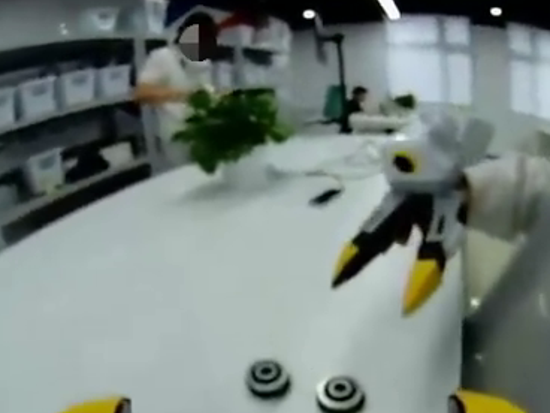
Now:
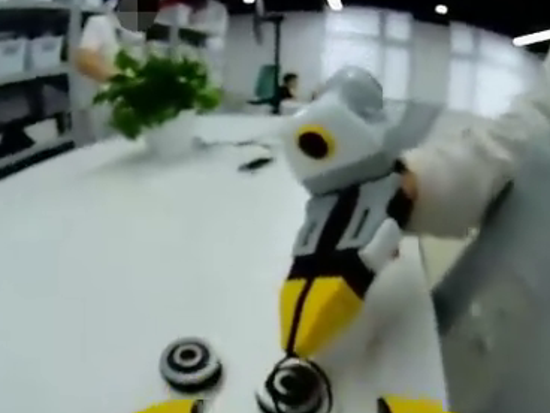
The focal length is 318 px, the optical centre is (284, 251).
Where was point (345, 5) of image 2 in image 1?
[403, 14]
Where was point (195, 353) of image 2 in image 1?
[271, 370]
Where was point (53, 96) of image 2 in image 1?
[125, 120]
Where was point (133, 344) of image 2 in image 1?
[224, 361]
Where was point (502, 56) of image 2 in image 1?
out of view
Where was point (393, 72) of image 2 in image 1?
[455, 78]
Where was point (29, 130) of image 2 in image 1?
[104, 153]
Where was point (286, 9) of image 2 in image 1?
[344, 23]
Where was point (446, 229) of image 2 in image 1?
moved
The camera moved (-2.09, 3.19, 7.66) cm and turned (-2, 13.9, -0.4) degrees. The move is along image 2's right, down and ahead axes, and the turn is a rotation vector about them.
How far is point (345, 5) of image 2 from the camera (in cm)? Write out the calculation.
In image 1: (403, 14)
Lens distortion: too large to triangulate
Estimated depth ≈ 399.5 cm
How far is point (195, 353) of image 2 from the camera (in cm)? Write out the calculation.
In image 1: (271, 370)
Lens distortion: too large to triangulate
Estimated depth ≈ 20.8 cm
